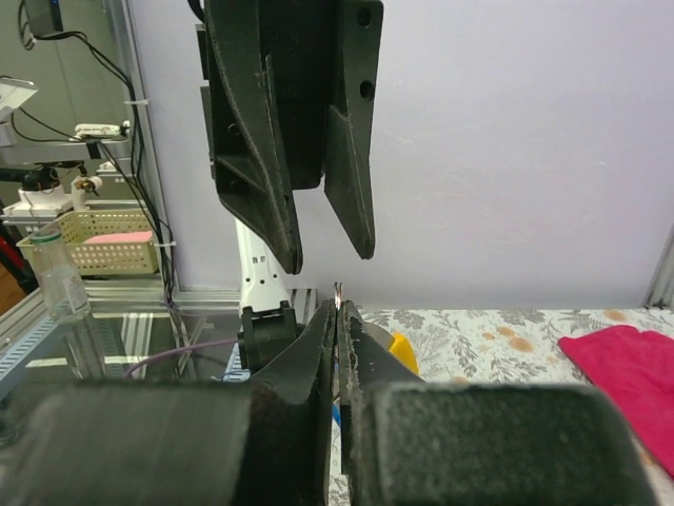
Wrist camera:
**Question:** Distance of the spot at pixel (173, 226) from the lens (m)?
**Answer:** I'd say 0.797 m.

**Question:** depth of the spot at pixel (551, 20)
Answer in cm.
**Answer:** Somewhere near 65.4 cm.

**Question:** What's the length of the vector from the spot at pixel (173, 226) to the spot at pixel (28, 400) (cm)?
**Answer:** About 36.2 cm, straight-line.

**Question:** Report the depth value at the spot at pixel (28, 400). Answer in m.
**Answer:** Its depth is about 0.584 m.

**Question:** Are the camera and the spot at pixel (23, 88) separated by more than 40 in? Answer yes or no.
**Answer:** No

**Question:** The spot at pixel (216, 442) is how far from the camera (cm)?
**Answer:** Around 3.1 cm.

